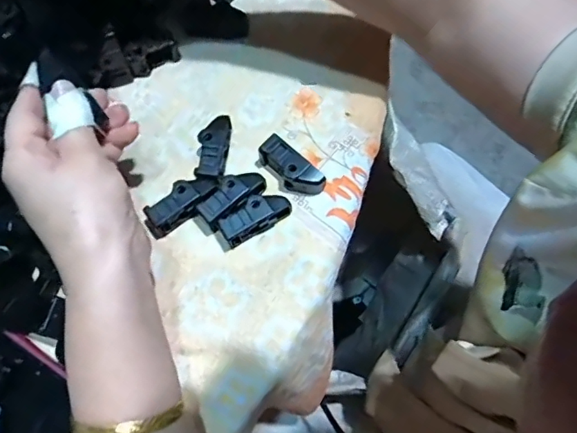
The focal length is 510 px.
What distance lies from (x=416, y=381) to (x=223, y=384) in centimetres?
18.6

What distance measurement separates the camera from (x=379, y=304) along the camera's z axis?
818 mm

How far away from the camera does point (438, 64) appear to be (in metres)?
0.33

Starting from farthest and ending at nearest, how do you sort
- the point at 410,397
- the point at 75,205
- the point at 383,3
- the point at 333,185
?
the point at 410,397 → the point at 333,185 → the point at 383,3 → the point at 75,205

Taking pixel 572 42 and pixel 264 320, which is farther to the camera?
pixel 264 320

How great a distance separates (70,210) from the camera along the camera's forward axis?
0.784ft

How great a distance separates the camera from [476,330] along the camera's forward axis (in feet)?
1.15

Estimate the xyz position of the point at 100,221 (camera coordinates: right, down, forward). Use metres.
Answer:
(-0.090, 0.003, 0.244)

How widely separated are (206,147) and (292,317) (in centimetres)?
12.9

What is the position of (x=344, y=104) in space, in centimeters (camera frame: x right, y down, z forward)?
(4.3, -8.6, 38.4)

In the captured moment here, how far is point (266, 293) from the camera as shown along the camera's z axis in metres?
0.33

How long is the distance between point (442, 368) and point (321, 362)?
0.09 meters

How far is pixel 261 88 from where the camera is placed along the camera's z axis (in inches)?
15.31

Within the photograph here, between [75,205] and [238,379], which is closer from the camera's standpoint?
[75,205]

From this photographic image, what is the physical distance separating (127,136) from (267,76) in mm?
132

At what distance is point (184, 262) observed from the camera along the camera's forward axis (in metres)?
0.34

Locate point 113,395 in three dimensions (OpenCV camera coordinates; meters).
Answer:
(-0.083, 0.085, 0.241)

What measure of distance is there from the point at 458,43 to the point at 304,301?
18.8 cm

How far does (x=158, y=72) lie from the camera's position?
15.44 inches

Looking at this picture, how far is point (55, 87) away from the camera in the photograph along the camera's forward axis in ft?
0.88

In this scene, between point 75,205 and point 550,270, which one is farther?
point 550,270

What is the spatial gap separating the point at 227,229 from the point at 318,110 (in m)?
0.12

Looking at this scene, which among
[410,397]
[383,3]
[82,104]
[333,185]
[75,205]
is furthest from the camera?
[410,397]
